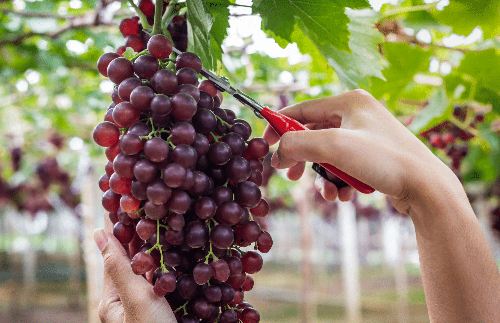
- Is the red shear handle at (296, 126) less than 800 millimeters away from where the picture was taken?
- yes
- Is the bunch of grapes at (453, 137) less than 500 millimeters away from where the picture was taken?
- no
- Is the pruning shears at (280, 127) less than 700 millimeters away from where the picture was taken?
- yes
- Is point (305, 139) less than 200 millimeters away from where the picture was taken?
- no
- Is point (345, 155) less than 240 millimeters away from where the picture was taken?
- no
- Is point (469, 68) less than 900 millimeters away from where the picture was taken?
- yes
